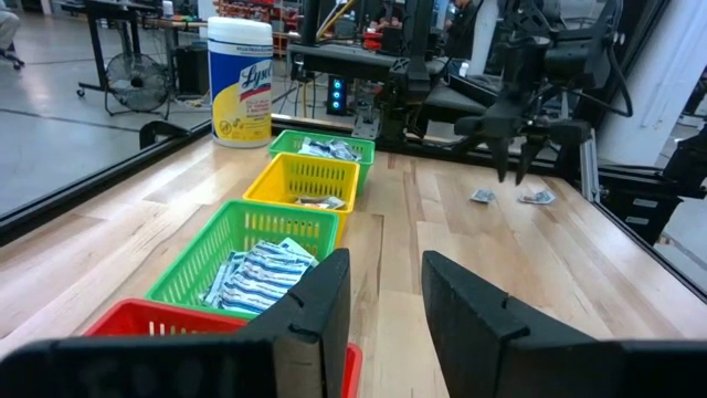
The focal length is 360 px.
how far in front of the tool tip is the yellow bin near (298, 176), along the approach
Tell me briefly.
40.0 cm ahead.
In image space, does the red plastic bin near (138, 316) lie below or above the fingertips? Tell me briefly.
The red plastic bin near (138, 316) appears below the fingertips in the picture.
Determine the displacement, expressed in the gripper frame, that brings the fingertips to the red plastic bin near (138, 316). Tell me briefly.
About 15.1 cm left, 9.2 cm down and 9.3 cm forward.
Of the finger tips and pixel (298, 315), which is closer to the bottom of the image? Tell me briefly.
Pixel (298, 315) is nearer the bottom of the image than the finger tips.
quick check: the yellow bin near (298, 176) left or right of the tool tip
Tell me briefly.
Easy: left.
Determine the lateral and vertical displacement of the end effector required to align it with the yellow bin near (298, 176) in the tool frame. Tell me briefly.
You'd move 9.5 cm left and 8.5 cm down.
